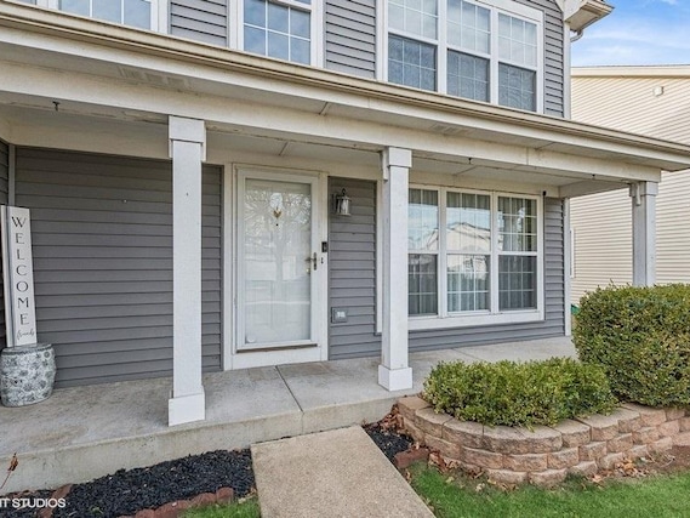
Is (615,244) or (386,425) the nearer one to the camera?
(386,425)

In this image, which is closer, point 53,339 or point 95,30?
point 95,30

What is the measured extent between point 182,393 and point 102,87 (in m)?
2.17

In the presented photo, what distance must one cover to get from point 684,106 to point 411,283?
874cm

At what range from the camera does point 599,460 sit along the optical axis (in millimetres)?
2646

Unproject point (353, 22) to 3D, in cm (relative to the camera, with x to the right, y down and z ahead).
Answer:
(10, -274, 440)

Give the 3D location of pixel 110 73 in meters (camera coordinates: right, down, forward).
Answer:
(-1.55, -1.23, 2.52)

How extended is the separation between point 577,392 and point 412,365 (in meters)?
1.69

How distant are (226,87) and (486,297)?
4268mm

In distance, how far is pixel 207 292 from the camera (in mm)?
3954

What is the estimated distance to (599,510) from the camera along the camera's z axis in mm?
2262

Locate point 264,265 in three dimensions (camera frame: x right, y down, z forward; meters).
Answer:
(-0.88, 0.07, 4.20)

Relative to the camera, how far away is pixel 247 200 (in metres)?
4.13

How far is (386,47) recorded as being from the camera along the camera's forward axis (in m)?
4.51

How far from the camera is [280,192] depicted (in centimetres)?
428

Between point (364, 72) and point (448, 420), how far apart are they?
3.80m

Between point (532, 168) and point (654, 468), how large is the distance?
2.87 meters

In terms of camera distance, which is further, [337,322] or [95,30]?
[337,322]

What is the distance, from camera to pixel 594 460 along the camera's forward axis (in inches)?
103

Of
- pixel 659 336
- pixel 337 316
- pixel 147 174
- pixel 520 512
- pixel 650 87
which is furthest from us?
pixel 650 87

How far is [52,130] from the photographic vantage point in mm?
3356

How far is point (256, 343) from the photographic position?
13.6 feet

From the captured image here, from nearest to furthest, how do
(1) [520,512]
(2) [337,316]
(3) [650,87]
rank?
(1) [520,512] → (2) [337,316] → (3) [650,87]
